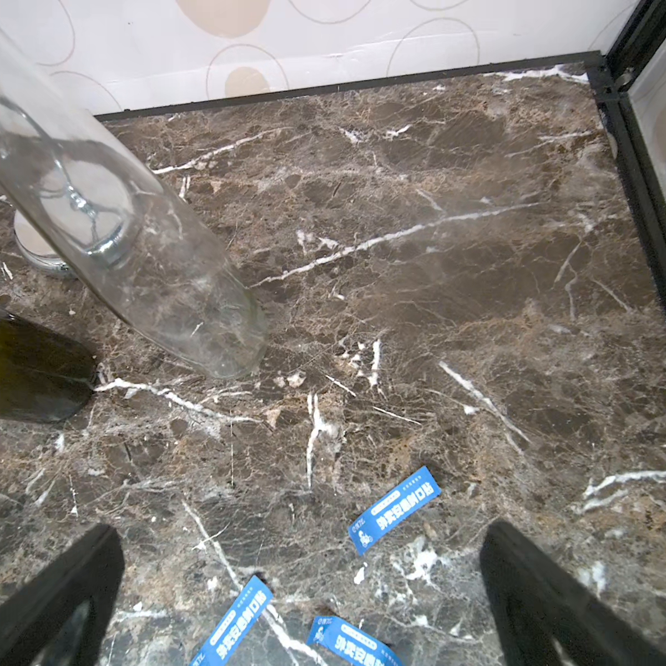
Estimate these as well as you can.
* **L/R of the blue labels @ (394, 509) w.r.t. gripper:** right
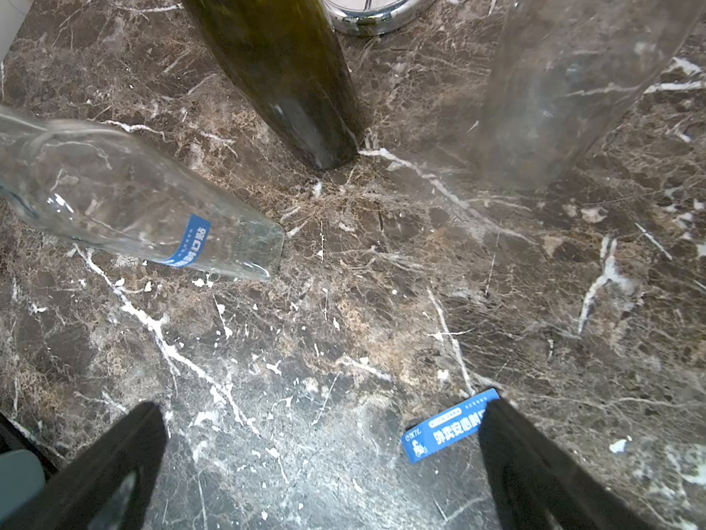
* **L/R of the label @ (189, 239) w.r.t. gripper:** left
